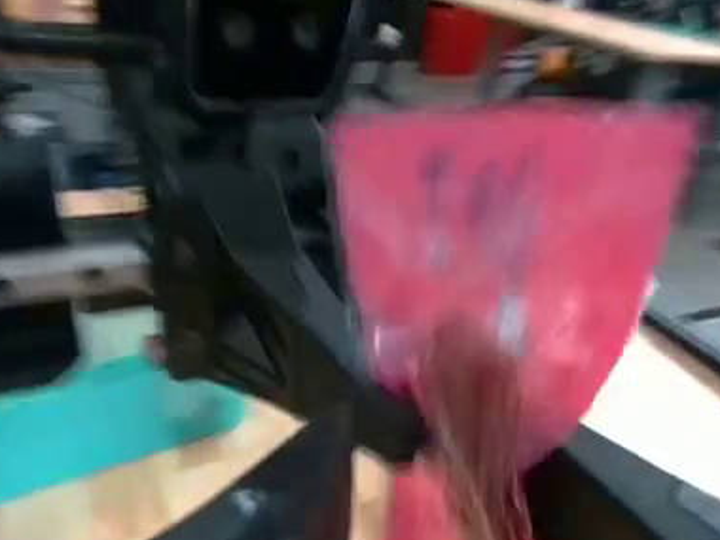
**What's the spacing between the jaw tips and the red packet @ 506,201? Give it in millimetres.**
Estimated at 44 mm.

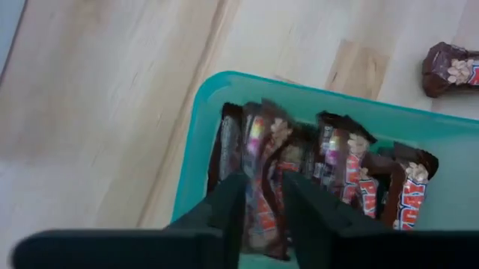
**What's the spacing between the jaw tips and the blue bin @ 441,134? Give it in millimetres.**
Estimated at 142 mm.

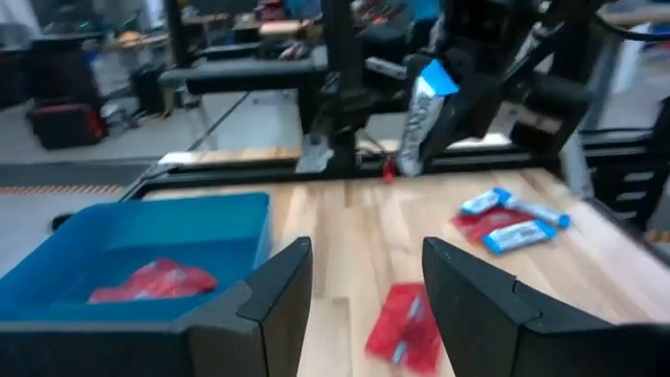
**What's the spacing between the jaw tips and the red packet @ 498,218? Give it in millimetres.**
Estimated at 420 mm.

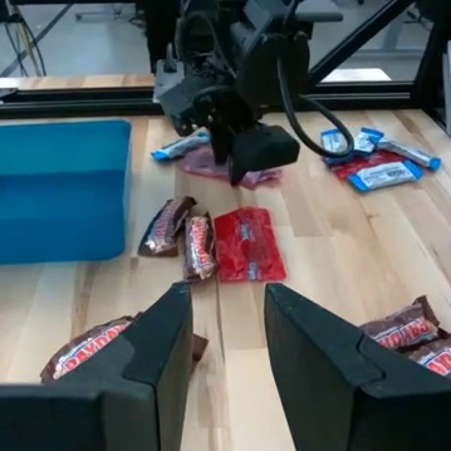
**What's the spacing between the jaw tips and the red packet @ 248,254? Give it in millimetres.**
Estimated at 304 mm.

